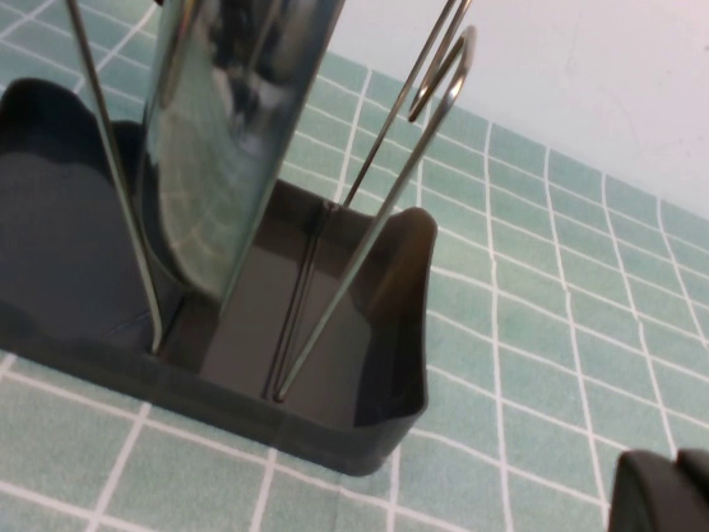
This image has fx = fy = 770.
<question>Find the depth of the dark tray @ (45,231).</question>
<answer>Around 32.7 centimetres</answer>
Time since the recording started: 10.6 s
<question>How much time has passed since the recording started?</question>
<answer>10.6 s</answer>
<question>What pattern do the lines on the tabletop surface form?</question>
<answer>A grid of squares</answer>
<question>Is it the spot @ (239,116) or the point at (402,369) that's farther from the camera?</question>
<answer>The point at (402,369)</answer>
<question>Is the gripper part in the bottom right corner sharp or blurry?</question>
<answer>Blurry</answer>
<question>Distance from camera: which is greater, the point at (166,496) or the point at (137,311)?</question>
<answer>The point at (137,311)</answer>
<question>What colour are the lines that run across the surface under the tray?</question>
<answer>The lines are white.</answer>
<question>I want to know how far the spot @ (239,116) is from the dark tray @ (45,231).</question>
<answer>Around 17.2 centimetres</answer>
